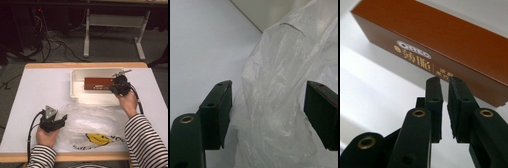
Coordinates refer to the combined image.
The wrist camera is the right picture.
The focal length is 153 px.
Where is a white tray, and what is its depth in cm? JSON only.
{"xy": [353, 80], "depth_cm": 18.6}
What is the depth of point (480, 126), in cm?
6.4
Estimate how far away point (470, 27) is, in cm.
14.6
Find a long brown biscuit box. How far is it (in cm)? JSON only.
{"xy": [450, 45], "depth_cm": 13.9}
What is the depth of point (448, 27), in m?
0.15
